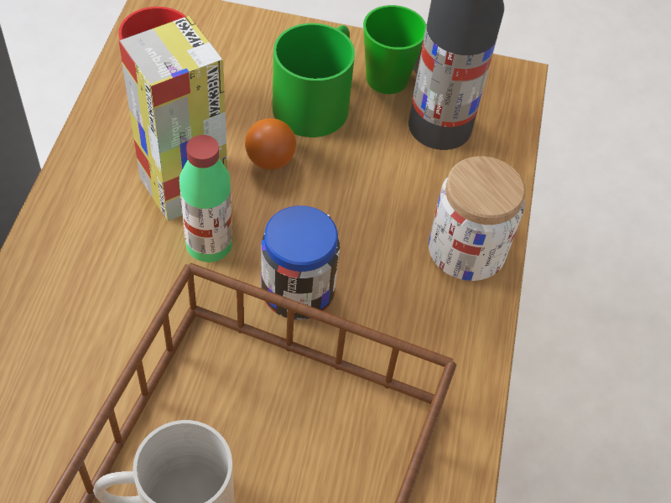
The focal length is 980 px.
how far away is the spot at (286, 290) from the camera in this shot roughly 948mm
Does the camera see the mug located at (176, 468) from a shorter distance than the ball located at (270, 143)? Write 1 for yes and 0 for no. 1
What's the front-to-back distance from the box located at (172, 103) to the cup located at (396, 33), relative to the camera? roughly 258mm
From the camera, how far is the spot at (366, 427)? roughly 932mm
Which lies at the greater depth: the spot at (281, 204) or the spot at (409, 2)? the spot at (409, 2)
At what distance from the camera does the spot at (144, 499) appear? roughly 782mm
